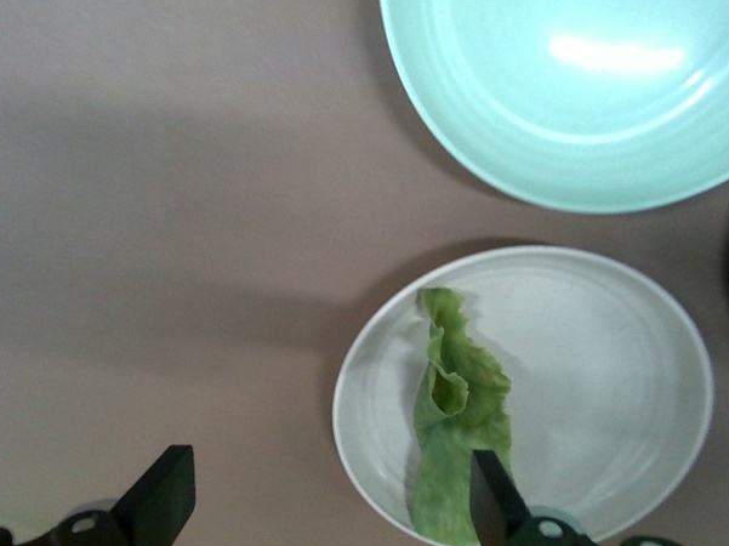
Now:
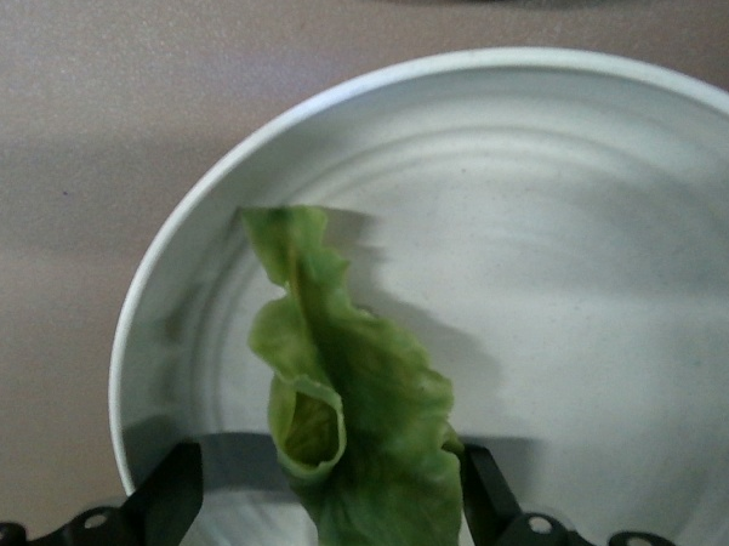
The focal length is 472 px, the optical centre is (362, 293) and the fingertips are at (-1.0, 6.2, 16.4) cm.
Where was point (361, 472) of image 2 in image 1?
[456, 420]
